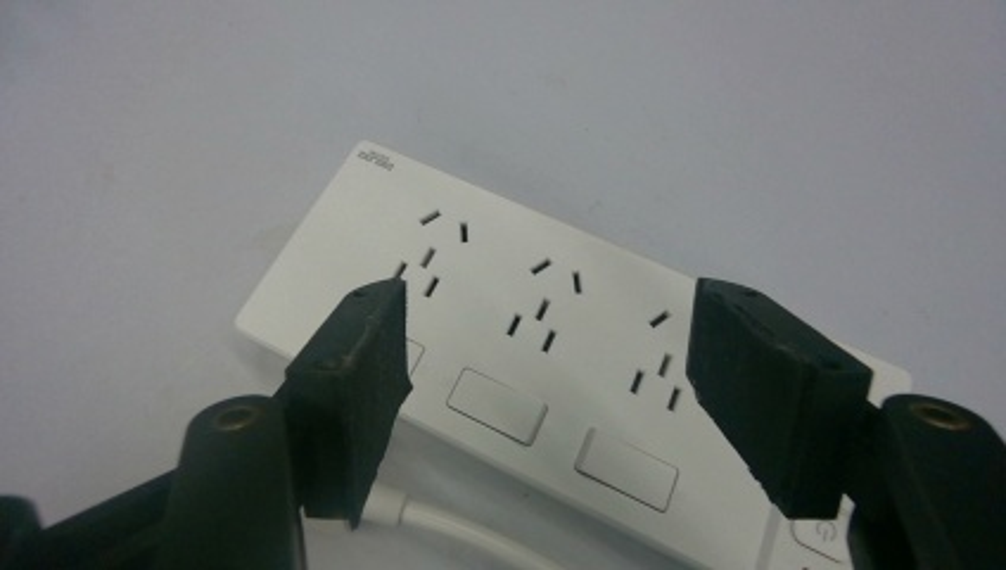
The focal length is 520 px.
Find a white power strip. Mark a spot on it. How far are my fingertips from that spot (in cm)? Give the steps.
Where the fingertips would meet: pixel (543, 314), depth: about 11.2 cm
White power strip: pixel (549, 317), depth: about 17.4 cm
Forward = object depth - fingertip depth = 17.4 - 11.2 = 6.2 cm
Right of the fingertips: about 0.7 cm
Down from the fingertips: about 0.4 cm
Total distance = sqrt(forward^2 + right^2 + down^2) = sqrt(6.2^2 + 0.7^2 + 0.4^2) = 6.3 cm
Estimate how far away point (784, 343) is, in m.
0.076
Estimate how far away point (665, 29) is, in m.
0.252
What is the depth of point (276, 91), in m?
0.239
